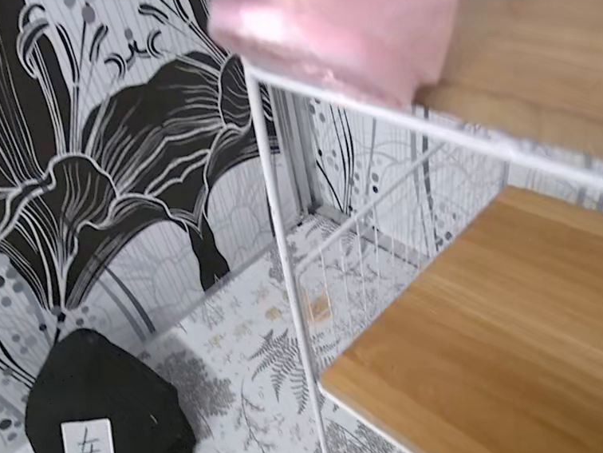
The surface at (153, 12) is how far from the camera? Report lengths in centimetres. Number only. 59.4
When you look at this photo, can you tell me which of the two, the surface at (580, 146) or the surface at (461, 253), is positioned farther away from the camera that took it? surface at (461, 253)
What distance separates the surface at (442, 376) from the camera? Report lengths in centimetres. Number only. 26.8
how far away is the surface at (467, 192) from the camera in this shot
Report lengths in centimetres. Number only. 60.5
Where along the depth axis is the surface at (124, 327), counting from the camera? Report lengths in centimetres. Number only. 69.8
